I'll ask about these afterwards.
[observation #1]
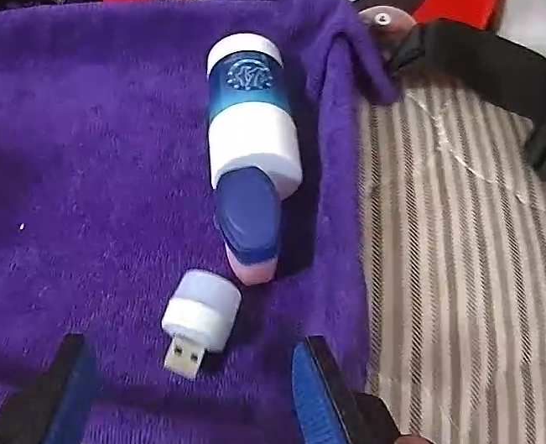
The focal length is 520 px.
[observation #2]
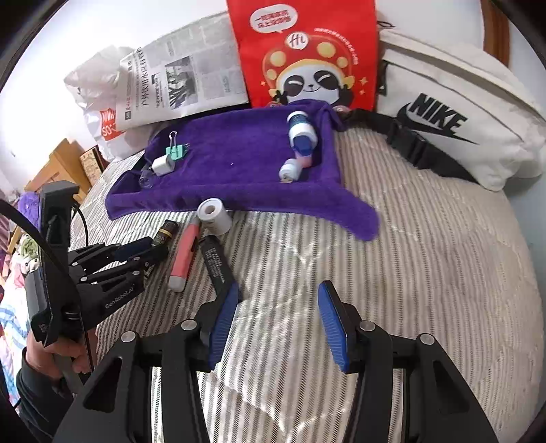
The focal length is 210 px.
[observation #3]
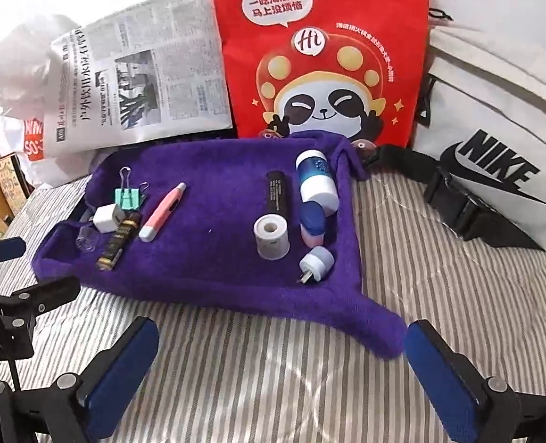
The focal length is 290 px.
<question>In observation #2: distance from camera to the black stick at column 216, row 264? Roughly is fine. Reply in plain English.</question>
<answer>Depth: 19 cm.</answer>
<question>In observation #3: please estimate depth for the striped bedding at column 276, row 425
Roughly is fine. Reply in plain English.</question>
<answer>Roughly 17 cm from the viewpoint.</answer>
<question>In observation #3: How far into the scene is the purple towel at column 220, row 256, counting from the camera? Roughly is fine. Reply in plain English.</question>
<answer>Looks like 27 cm.</answer>
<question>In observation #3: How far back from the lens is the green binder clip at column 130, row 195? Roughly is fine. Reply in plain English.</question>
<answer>Looks like 33 cm.</answer>
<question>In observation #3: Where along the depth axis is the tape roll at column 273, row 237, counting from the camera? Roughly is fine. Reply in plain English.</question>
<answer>The camera is 24 cm from the tape roll at column 273, row 237.</answer>
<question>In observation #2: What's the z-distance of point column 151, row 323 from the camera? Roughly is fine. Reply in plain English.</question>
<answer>17 cm or so.</answer>
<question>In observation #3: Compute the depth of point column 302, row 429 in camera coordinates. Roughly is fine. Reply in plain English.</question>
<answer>Roughly 16 cm.</answer>
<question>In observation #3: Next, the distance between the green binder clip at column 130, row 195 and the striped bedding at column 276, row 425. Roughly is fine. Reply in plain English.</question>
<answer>It comes to 30 cm.</answer>
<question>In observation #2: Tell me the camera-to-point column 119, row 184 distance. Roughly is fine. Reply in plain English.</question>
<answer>27 cm or so.</answer>
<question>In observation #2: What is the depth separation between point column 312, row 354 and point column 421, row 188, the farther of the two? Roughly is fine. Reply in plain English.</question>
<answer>About 8 cm.</answer>
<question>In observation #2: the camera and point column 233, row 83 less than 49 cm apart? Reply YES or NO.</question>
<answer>YES</answer>
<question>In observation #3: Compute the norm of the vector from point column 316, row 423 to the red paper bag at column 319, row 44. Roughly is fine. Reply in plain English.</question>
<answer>Looks like 35 cm.</answer>
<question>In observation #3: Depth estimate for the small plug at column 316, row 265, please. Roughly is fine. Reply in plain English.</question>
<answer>23 cm, roughly.</answer>
